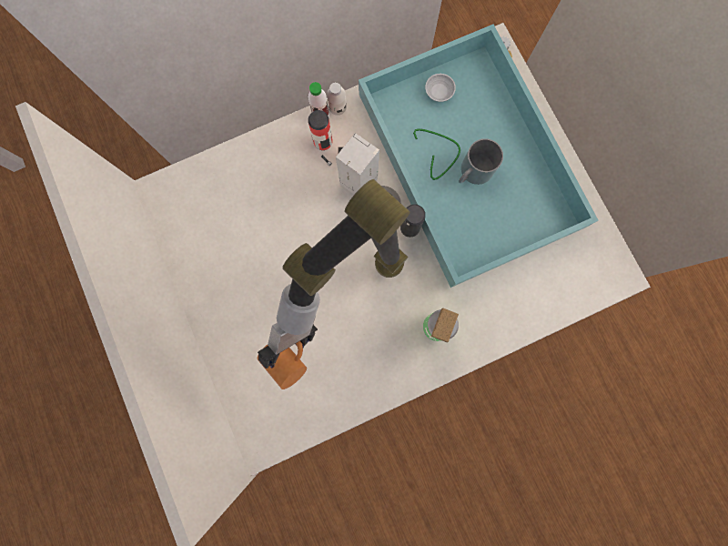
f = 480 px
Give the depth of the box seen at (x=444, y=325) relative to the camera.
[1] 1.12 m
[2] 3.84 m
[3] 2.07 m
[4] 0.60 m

[1] 1.12 m

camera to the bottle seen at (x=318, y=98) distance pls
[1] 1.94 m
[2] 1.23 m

[2] 1.23 m

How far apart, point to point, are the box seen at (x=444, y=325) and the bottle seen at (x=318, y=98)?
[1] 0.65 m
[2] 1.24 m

[1] 0.65 m

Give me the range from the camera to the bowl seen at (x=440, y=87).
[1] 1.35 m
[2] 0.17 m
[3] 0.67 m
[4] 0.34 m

[1] 1.35 m

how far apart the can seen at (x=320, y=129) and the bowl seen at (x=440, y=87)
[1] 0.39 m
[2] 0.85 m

[1] 0.39 m

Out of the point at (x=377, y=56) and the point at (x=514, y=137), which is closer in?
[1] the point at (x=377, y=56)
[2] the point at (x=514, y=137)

[2] the point at (x=514, y=137)

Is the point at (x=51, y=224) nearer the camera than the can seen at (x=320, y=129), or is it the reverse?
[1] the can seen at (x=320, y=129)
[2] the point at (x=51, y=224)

[1] the can seen at (x=320, y=129)

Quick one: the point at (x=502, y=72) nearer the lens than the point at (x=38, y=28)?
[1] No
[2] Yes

[1] No

